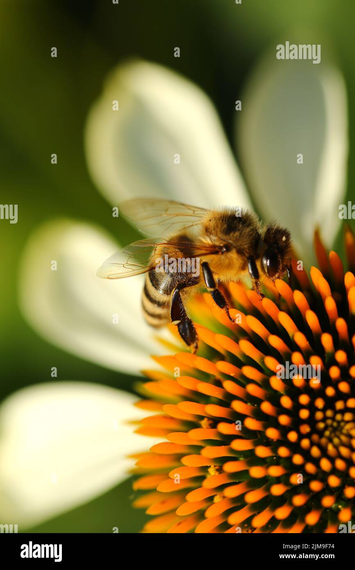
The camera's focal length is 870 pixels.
**How far off is the out-of-focus white petal seen at (288,134) from whoever took this picture, in centimeters?**
6.8 cm

**Tell me the distance from the viewpoint to the honey bee. I need it in centimeters.**
5.5 cm

